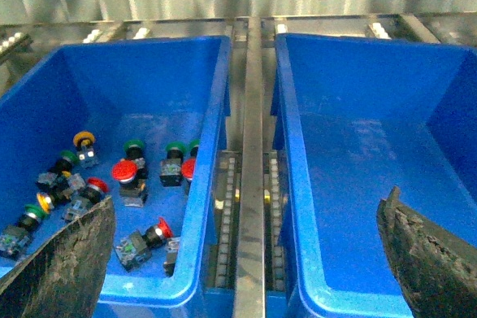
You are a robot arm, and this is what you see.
Sideways distance, fingertips to the red button located at <125, 170>?
My estimate is 15.0 centimetres left.
